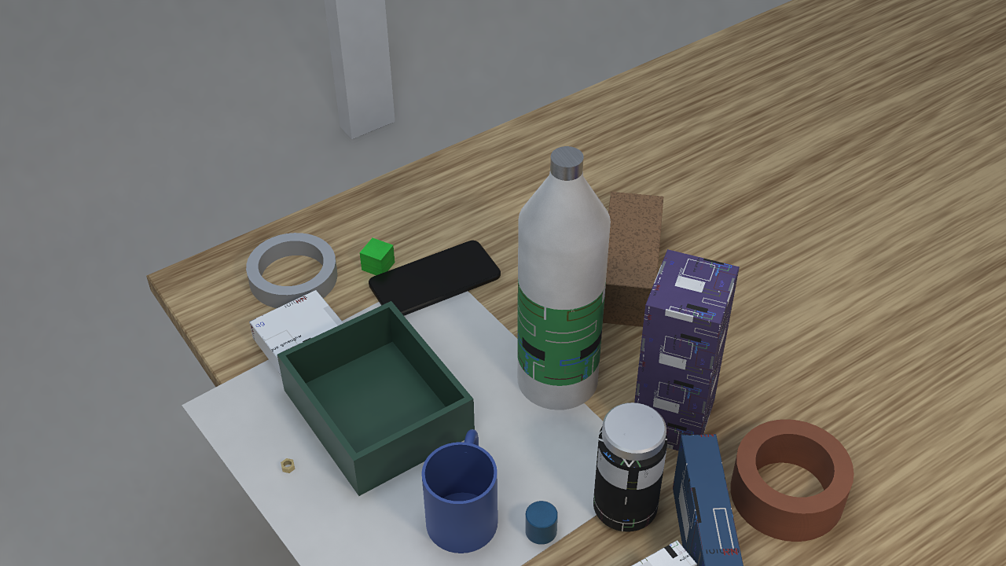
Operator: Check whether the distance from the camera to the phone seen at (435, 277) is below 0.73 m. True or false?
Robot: false
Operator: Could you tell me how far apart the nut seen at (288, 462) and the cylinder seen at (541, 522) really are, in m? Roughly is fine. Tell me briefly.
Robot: 0.3 m
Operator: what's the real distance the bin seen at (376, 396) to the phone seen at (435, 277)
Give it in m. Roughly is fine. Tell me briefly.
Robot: Somewhere around 0.2 m.
